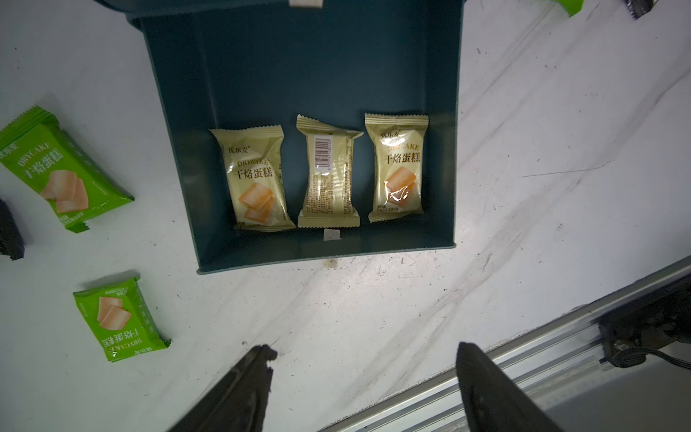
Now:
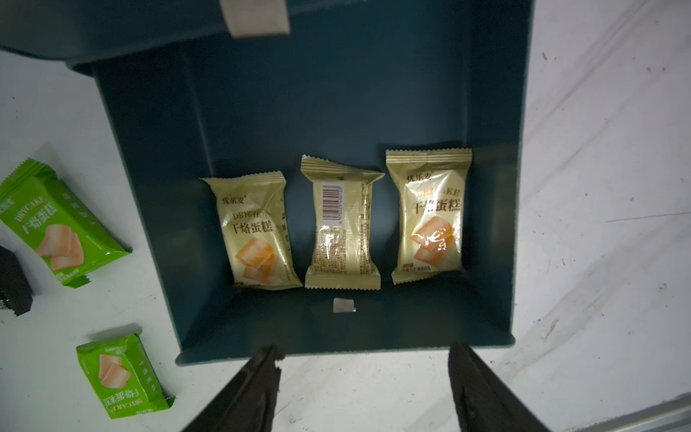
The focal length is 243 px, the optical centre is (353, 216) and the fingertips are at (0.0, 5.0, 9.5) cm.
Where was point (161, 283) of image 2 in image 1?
[186, 211]
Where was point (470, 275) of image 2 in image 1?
[428, 217]
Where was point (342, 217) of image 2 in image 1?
[330, 165]
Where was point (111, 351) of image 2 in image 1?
[112, 293]
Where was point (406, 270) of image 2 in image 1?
[380, 211]
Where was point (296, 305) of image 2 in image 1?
[289, 243]
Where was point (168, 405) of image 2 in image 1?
[166, 346]
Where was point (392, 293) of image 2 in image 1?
[369, 230]
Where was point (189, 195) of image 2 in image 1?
[199, 144]
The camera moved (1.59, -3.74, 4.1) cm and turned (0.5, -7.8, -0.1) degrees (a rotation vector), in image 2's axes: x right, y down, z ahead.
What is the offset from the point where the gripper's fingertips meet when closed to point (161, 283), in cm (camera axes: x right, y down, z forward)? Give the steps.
In image 1: (186, 211)
Lens distortion: small
Without the rotation = (186, 211) rotated by (-0.5, 7.8, 0.1) degrees = (231, 213)
Parallax in x = 231 - 161 = 70 px
Pixels from centre = 231 - 353 = -122 px
Depth = (focal length * move right - pixels from centre * move ahead) / parallax = (243 * 1.59 - (-122) * 4.1) / 70 = (386.37 - (-500.2)) / 70 = 886.57 / 70 = 12.7 cm
Right of the camera: about -10.1 cm
Down from the camera: about 3.3 cm
Offset = (right, down, depth) - fingertips = (-10.1, 3.3, 12.7) - (0.0, 5.0, 9.5) = (-10.1, -1.7, 3.2) cm
Is that point where the fingertips would close? no
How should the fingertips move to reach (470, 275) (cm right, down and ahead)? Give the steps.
In image 1: (428, 217)
Lens distortion: small
Without the rotation = (428, 217) rotated by (-0.5, 7.8, 0.1) degrees = (466, 219)
Parallax in y = 219 - 275 = -56 px
Pixels from centre = 219 - 216 = 3 px
Depth = (focal length * move down - pixels from centre * move ahead) / parallax = (243 * (-3.74) - 3 * 4.1) / (-56) = (-908.82 - 12.3) / (-56) = -921.12 / (-56) = 16.4 cm
Right of the camera: about 7.9 cm
Down from the camera: about 3.8 cm
Offset = (right, down, depth) - fingertips = (7.9, 3.8, 16.4) - (0.0, 5.0, 9.5) = (7.9, -1.2, 6.9) cm
Is that point where the fingertips would close? no
